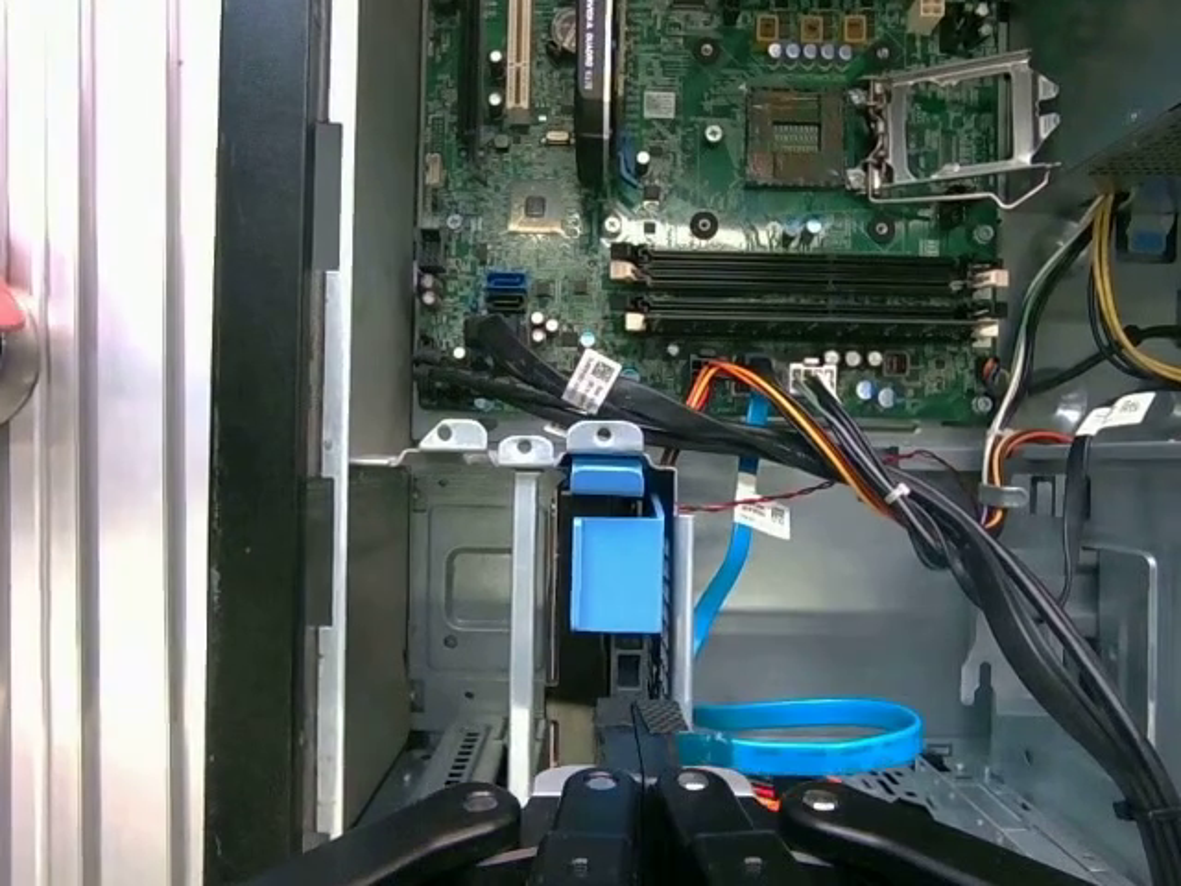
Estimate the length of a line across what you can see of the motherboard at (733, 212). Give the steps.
Physical size: about 24.2 cm
Edges: (419, 212), (997, 212)
Size in pixels = 997 - 419 = 578 px
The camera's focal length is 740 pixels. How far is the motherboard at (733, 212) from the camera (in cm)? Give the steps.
Depth = focal length * physical size / size in pixels = 740 * 24.2 / 578 = 31.0 cm
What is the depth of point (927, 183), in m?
0.302
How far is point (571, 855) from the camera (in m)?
0.091
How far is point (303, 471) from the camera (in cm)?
15.2
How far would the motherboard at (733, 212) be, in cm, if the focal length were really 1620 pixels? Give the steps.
Depth = focal length * physical size / size in pixels = 1620 * 24.2 / 578 = 67.8 cm
